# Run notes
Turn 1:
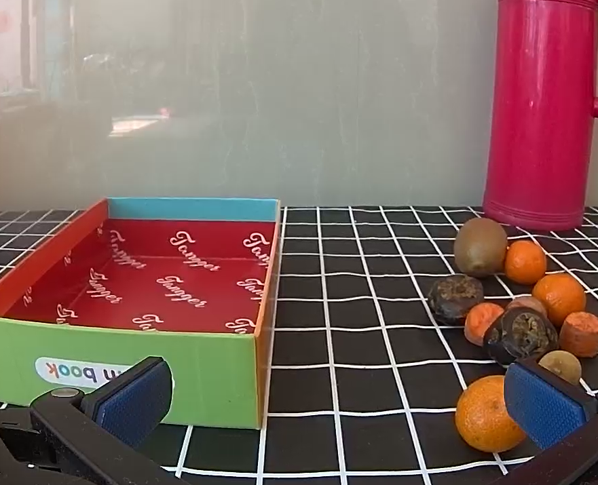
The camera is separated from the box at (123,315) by 35.6 centimetres.
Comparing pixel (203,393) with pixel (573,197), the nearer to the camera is pixel (203,393).
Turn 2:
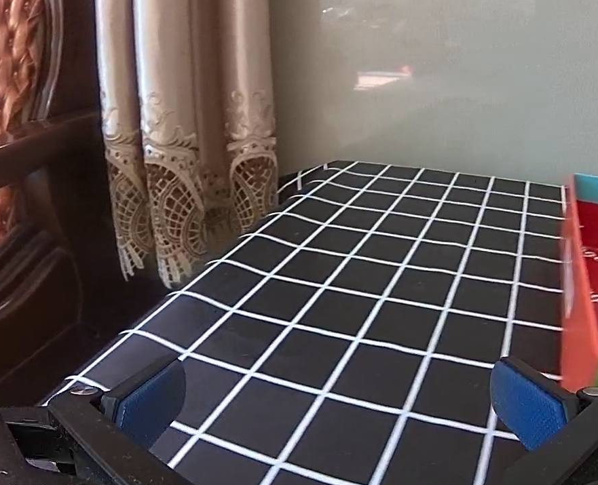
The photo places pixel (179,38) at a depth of 51.7 centimetres.
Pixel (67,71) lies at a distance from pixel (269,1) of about 28.2 centimetres.
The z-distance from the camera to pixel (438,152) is 58.3 centimetres.
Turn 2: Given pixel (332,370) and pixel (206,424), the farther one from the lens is pixel (332,370).
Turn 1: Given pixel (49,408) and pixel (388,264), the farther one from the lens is pixel (388,264).
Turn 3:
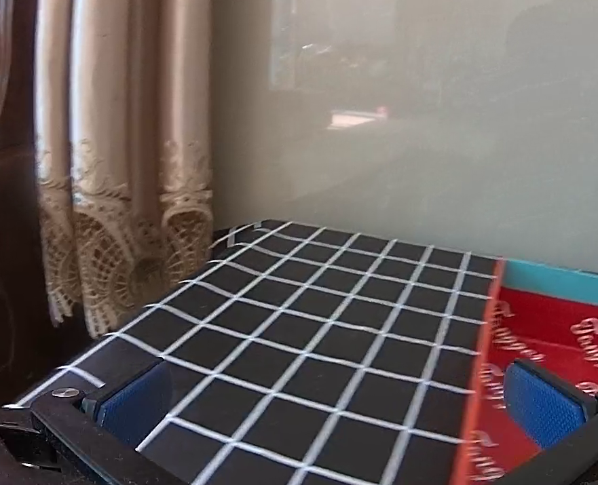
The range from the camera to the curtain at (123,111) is 52.0 centimetres.
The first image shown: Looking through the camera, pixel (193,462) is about 22.6 centimetres away.
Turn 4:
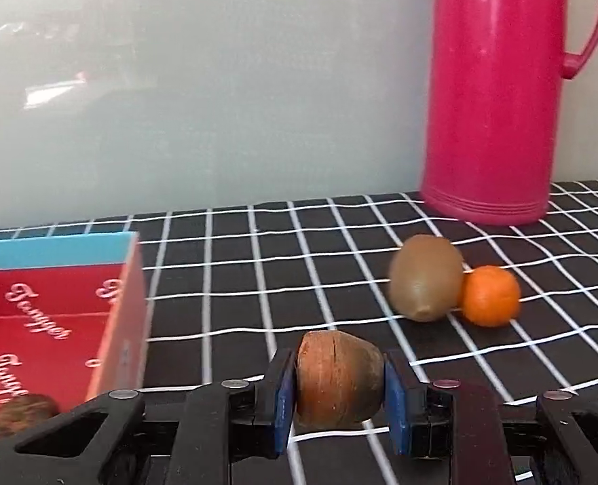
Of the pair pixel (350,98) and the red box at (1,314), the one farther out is pixel (350,98).
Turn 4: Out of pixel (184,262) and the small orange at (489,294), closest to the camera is the small orange at (489,294).
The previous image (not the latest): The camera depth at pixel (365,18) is 51.3 centimetres.
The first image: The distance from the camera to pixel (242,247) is 45.9 centimetres.
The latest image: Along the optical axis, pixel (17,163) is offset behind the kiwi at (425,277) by 17.7 centimetres.
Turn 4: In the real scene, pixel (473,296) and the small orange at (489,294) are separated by 1.0 centimetres, point to point.
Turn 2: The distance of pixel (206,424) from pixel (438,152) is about 46.5 centimetres.
